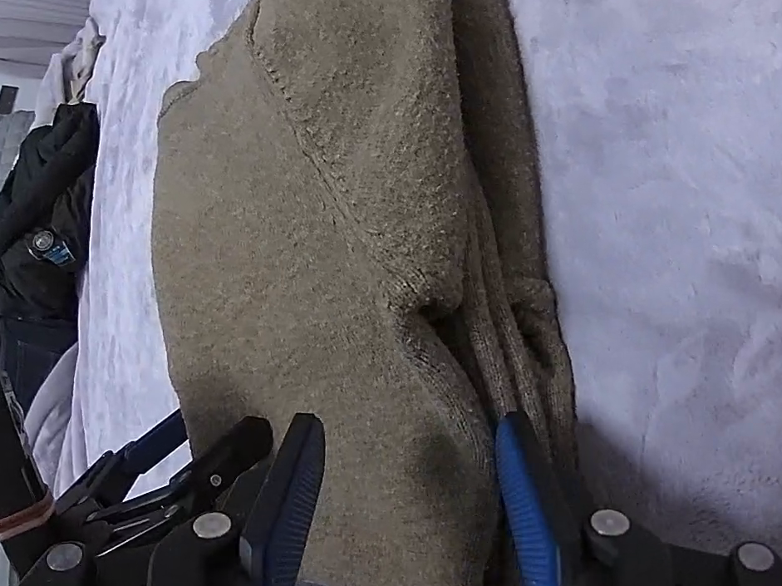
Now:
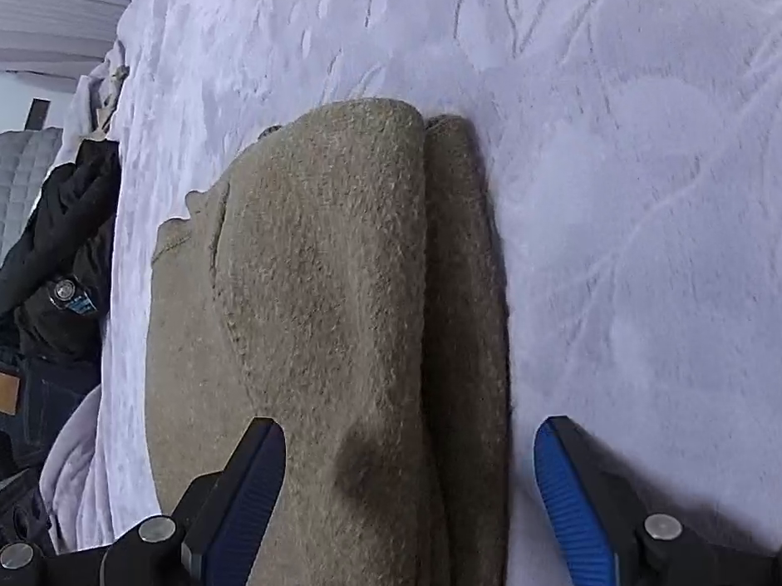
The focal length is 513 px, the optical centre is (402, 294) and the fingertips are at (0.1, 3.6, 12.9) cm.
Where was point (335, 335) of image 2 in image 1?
[376, 40]
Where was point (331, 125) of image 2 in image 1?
out of view
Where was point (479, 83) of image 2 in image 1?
out of view
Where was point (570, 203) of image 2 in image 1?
out of view
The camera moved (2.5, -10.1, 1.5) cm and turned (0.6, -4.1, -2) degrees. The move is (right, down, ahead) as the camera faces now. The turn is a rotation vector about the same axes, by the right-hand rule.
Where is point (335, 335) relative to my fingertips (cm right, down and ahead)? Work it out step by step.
In image 1: (376, 40)
Lens distortion: too large to triangulate
Depth ≈ 15.2 cm
Right of the camera = (x - centre x) * depth / focal length = (335 - 402) * 15.2 / 513 = -2.0 cm
Down from the camera = (y - centre y) * depth / focal length = (335 - 294) * 15.2 / 513 = 1.2 cm
From the fingertips = (right, down, depth) - fingertips = (-2.0, 1.2, 15.2) - (0.1, 3.6, 12.9) = (-2.1, -2.4, 2.3) cm
If I closed now, would that point be between the fingertips? no
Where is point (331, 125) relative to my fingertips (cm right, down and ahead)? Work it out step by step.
In image 1: out of view, so can't triangulate
Depth ≈ 15.6 cm
Right of the camera ≈ -2.3 cm
Down from the camera ≈ -5.4 cm
From the fingertips = (right, down, depth) - fingertips = (-2.3, -5.4, 15.6) - (0.1, 3.6, 12.9) = (-2.4, -9.0, 2.7) cm
If I closed now, would that point be between the fingertips? no
